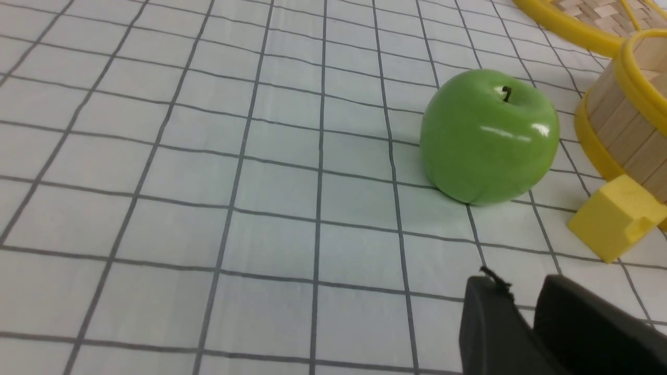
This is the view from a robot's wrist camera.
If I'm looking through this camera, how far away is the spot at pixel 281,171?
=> around 28.1cm
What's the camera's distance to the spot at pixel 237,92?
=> around 32.3cm
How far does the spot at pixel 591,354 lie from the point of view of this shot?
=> around 8.9cm
